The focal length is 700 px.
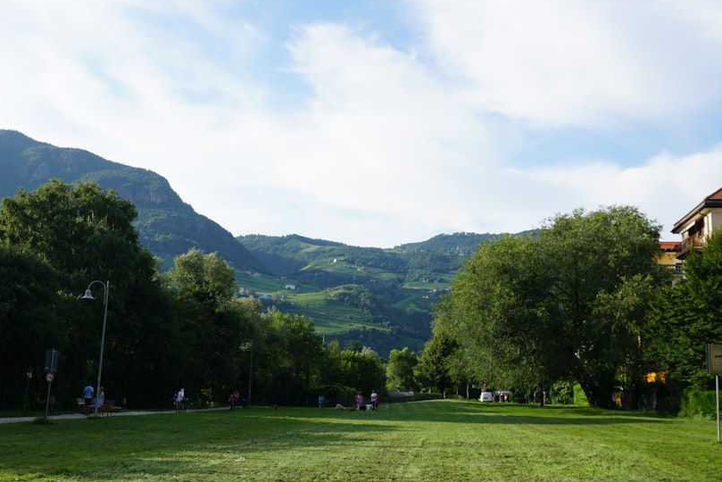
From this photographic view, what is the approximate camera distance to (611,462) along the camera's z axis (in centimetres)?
1490

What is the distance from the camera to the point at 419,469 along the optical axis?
13.1m

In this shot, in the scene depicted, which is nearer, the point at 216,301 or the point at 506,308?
the point at 506,308

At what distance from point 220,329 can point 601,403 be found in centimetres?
3418

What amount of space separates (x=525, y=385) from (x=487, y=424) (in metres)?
17.5

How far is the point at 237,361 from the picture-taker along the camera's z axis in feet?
230

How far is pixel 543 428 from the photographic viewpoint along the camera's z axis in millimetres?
29336

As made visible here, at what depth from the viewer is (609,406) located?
56592 millimetres

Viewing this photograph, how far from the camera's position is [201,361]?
203ft

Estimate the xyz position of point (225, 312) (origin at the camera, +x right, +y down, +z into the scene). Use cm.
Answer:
(-1308, 693, 6665)

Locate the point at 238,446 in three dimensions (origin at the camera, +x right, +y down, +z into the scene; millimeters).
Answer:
(-3078, 5173, 17433)

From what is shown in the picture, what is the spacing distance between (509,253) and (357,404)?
16356mm

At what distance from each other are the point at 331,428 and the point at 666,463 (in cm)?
1426

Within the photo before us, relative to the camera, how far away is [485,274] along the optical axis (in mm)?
49356

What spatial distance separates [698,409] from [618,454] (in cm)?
2657

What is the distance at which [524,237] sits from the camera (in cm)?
5371

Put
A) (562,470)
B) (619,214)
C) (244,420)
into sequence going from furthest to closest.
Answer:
(619,214)
(244,420)
(562,470)

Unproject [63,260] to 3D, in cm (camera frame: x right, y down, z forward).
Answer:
(-2295, 149, 5287)

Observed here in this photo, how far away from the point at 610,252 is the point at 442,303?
1580cm

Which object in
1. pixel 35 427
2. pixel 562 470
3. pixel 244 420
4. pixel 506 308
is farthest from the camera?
pixel 506 308

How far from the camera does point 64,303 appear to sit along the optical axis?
43093 mm

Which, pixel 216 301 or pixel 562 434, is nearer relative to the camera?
pixel 562 434

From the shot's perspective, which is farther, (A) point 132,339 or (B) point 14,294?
(A) point 132,339
